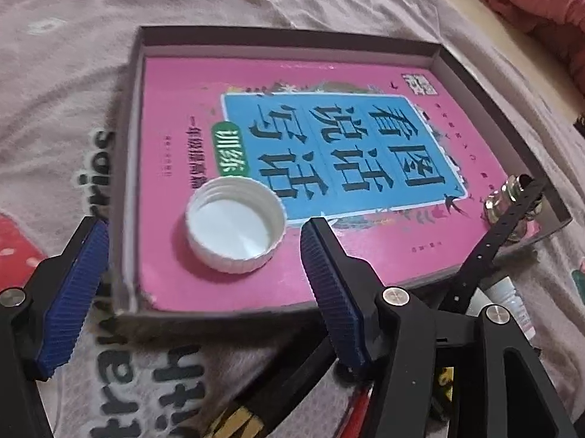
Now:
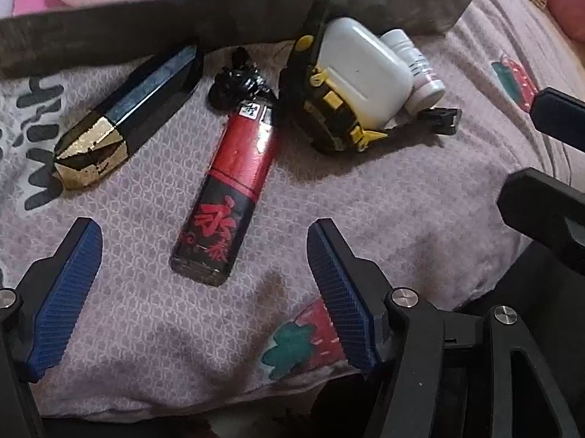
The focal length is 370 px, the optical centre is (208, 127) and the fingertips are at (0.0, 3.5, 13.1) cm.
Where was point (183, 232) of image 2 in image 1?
out of view
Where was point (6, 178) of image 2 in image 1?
out of view
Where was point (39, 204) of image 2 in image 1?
out of view
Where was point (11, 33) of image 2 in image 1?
[155, 324]
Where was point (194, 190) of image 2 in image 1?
out of view
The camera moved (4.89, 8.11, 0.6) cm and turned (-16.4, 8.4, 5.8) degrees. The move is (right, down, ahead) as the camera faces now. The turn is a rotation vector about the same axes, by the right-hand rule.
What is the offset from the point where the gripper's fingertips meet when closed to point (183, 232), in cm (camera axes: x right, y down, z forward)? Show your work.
In image 1: out of view, so can't triangulate
Depth ≈ 13.3 cm
Right of the camera = (x - centre x) * depth / focal length = (183 - 208) * 13.3 / 370 = -0.9 cm
Down from the camera = (y - centre y) * depth / focal length = (232 - 127) * 13.3 / 370 = 3.8 cm
Offset = (right, down, depth) - fingertips = (-0.9, 3.8, 13.3) - (0.0, 3.5, 13.1) = (-0.9, 0.3, 0.2) cm
Between the fingers? yes
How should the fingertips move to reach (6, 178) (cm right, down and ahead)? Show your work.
In image 1: out of view, so can't triangulate
Depth ≈ 13.2 cm
Right of the camera ≈ -8.1 cm
Down from the camera ≈ 2.0 cm
Offset = (right, down, depth) - fingertips = (-8.1, 2.0, 13.2) - (0.0, 3.5, 13.1) = (-8.1, -1.5, 0.1) cm
Between the fingers? no
